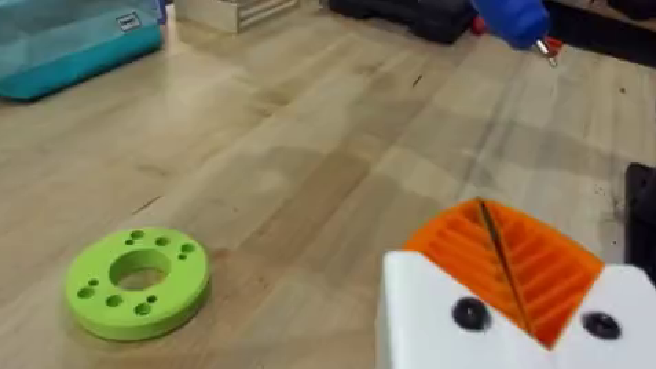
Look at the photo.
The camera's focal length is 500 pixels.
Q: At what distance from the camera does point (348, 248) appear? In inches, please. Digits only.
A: 16.1
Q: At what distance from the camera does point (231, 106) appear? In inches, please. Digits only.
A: 22.8
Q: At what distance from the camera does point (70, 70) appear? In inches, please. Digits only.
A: 22.6
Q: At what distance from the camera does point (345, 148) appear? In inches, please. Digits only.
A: 21.0
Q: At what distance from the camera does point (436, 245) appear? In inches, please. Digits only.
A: 5.4
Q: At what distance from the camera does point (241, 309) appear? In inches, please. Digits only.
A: 13.8
